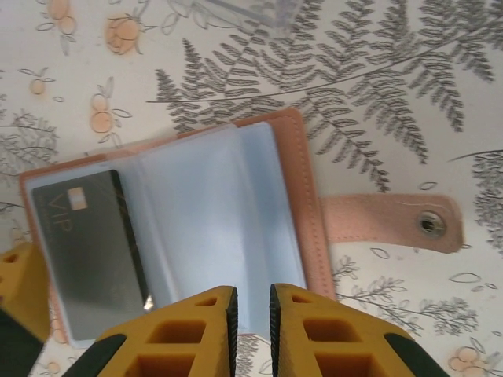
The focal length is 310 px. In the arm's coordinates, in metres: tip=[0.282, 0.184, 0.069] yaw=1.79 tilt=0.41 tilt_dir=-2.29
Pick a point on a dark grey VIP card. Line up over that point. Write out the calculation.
Dark grey VIP card: at (91, 251)
Where the gripper would land: (282, 246)
Offset right in the image ≈ -0.097 m
Offset up in the image ≈ -0.006 m
Image right, in the arm's axes = (cos(yaw), sin(yaw)) = (cos(1.79), sin(1.79)) = (-0.217, 0.976)
Image up, in the arm's axes = (-sin(yaw), cos(yaw)) = (-0.976, -0.217)
Move = offset right * image right + offset up * image up = -0.097 * (-0.217, 0.976) + (-0.006) * (-0.976, -0.217) = (0.027, -0.093) m
Target = tip + move = (0.282, 0.184) + (0.027, -0.093) = (0.309, 0.091) m
Distance to move = sqrt(0.027^2 + (-0.093)^2) = 0.097 m
Lined up already (within 0.02 m)? 0.097 >= 0.02, so no
